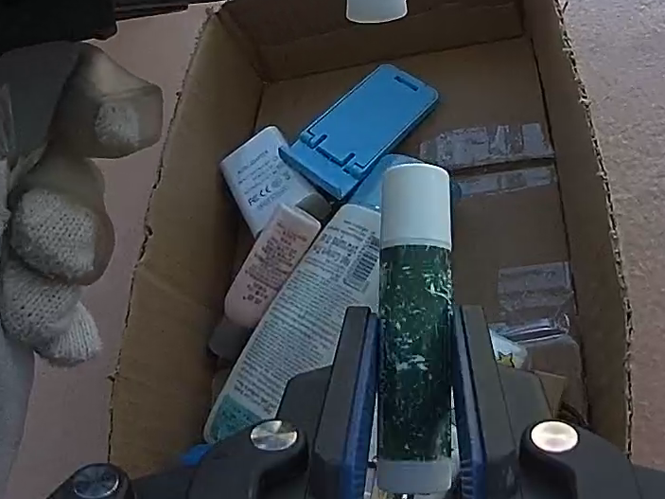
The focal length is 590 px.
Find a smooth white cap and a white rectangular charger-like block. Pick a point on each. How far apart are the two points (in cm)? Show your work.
Smooth white cap: pixel (416, 206), depth: about 12.4 cm
White rectangular charger-like block: pixel (259, 180), depth: about 25.9 cm
Gap across the image: about 7.0 cm
Depth gap = 25.9 - 12.4 = 13.5 cm
Total distance = sqrt(gap across the image^2 + depth gap^2) = sqrt(7.0^2 + 13.5^2) = 15.2 cm
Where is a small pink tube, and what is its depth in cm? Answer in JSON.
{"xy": [269, 265], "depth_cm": 23.0}
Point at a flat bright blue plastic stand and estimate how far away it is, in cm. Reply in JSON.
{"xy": [363, 128], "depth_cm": 26.8}
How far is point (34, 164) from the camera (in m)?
0.116
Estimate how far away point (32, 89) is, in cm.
10.7
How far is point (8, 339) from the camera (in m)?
0.109
